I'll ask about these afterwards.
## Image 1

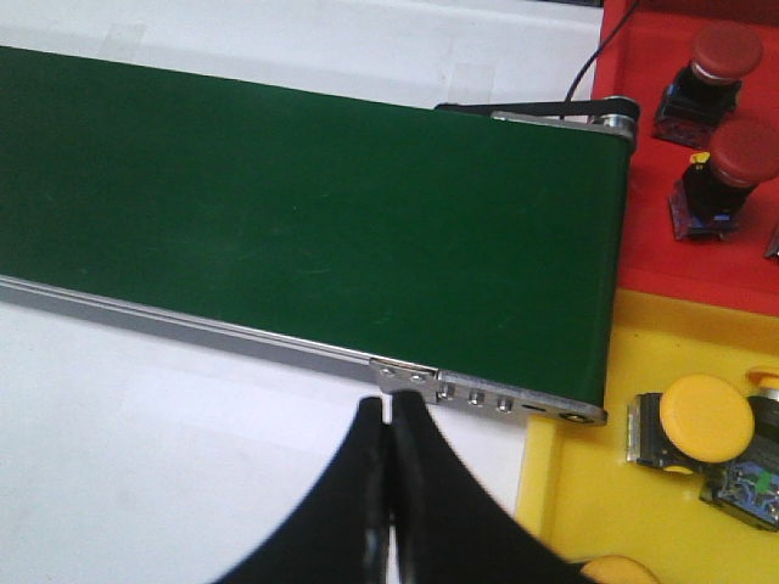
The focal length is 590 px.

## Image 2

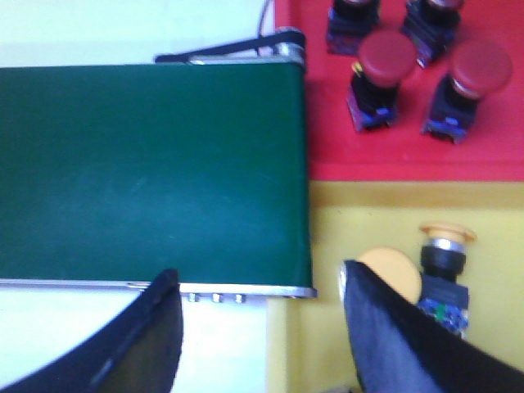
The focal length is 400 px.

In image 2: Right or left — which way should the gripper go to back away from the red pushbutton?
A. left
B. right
A
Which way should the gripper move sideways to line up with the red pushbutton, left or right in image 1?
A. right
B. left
A
